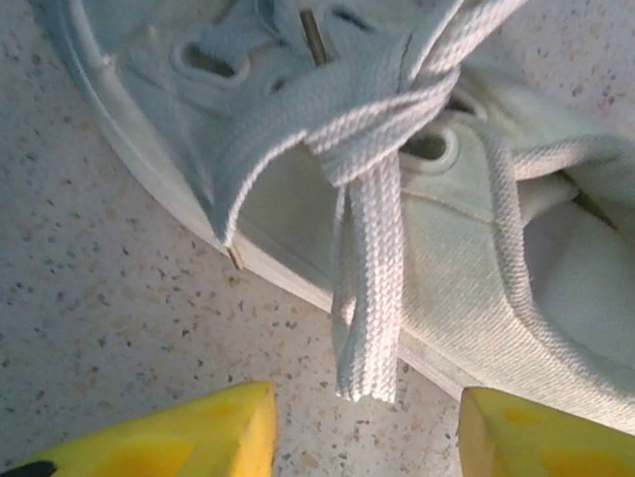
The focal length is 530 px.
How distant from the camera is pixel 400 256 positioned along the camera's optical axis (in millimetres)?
114

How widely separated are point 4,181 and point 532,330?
0.576 feet

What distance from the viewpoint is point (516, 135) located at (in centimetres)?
11.2

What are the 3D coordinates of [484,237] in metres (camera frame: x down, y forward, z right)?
(0.000, 0.107, 0.035)

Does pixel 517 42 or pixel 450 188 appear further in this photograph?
pixel 517 42

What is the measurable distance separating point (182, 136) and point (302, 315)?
0.073 meters

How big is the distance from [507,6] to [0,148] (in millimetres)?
172

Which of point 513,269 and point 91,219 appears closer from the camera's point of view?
point 513,269

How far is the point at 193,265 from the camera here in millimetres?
186

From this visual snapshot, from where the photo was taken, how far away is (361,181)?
0.358 feet

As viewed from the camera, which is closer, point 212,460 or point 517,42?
point 212,460

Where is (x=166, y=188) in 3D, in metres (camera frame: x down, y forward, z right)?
(-0.015, 0.160, -0.044)

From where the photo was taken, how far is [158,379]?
7.07 inches

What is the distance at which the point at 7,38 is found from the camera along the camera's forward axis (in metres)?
0.196

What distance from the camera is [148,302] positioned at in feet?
0.602

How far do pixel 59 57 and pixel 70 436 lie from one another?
0.429 ft

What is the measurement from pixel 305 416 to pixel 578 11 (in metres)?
0.194

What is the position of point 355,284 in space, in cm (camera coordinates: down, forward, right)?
(1.0, 12.0, 0.9)

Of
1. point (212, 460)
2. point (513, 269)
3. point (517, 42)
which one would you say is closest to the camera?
point (212, 460)

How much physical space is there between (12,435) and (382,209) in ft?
0.472

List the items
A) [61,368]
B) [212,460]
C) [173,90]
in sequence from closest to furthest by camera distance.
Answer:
[212,460] → [173,90] → [61,368]

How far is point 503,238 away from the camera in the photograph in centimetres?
10.5

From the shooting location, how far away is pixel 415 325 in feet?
0.441
